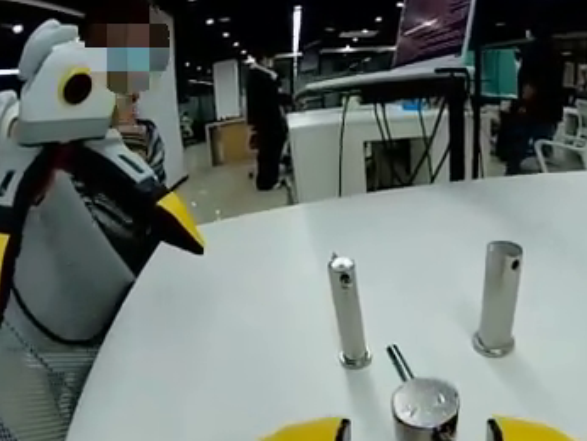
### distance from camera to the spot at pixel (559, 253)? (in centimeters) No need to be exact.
26 centimeters.

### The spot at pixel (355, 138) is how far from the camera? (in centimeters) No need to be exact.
188 centimeters.

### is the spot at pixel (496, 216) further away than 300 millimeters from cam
Yes.

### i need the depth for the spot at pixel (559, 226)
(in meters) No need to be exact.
0.31 meters.

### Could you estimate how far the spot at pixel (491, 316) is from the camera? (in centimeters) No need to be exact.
17 centimeters.

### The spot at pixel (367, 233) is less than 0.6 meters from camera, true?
Yes.

